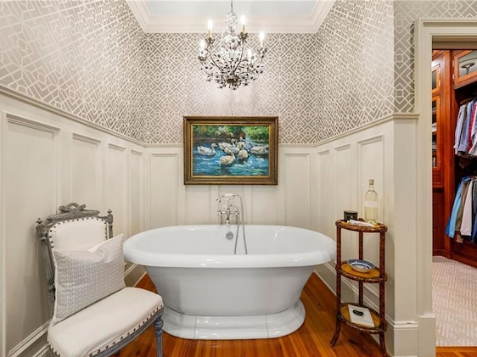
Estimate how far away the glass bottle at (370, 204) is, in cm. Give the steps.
Opposite edges: (371, 179), (371, 223)
True size ~ 32.1 cm
Size in pixels = 223 - 179 = 44 px
Focal length ~ 220 px
Depth = focal length * true size / size in pixels = 220 * 32.1 / 44 = 160.5 cm
